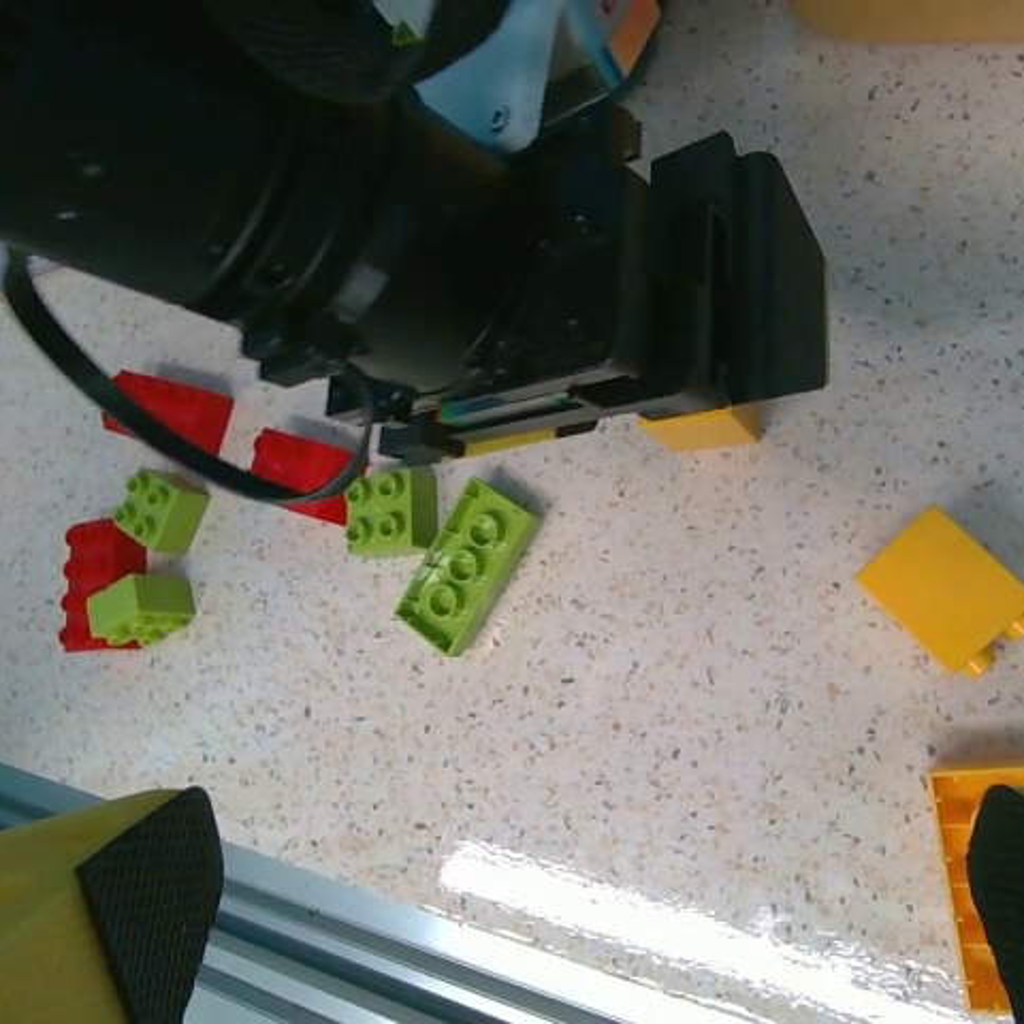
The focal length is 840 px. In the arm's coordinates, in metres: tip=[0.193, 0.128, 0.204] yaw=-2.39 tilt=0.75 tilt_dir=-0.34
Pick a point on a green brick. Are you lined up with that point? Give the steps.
Green brick: at (466, 570)
Spot straight below the gripper: (837, 731)
Gap right in the image ≈ -0.136 m
Gap up in the image ≈ 0.060 m
Image right, in the arm's axes = (cos(yaw), sin(yaw)) = (cos(-2.39), sin(-2.39)) = (-0.731, -0.683)
Image up, in the arm's axes = (-sin(yaw), cos(yaw)) = (0.683, -0.731)
Move = gap right * image right + gap up * image up = -0.136 * (-0.731, -0.683) + 0.060 * (0.683, -0.731) = (0.140, 0.049) m
New position = tip + move = (0.193, 0.128) + (0.140, 0.049) = (0.333, 0.177) m
Distance to move = sqrt(0.140^2 + 0.049^2) = 0.148 m
Lined up (within 0.02 m)? 0.148 >= 0.02, so no
